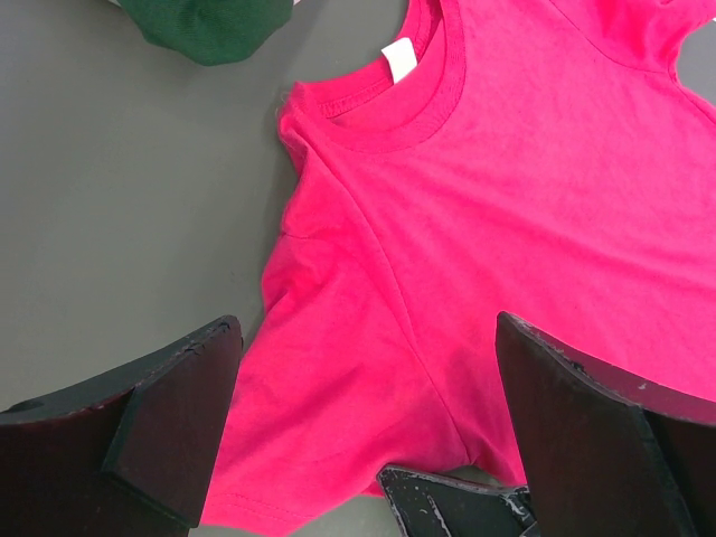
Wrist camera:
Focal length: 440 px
Question: Nearer to camera: the surface at (581, 37), or the surface at (484, 328)?
Answer: surface at (484, 328)

Question: Nearer to camera: the surface at (621, 355), or the surface at (359, 396)?
Answer: surface at (359, 396)

Question: Nearer to camera: the surface at (571, 149), or the surface at (84, 284)?
Answer: surface at (84, 284)

Question: Please report the distance between the lens and the surface at (537, 479). (in cm) Just the number.
Answer: 11.2

Question: I need the actual distance from the surface at (484, 328) to the surface at (537, 479), not the on-screen one. (in cm) Just the number.
Answer: 21.6

Question: The surface at (621, 355) to the surface at (359, 396), how far? (in cm) Just the number.
Answer: 22.3

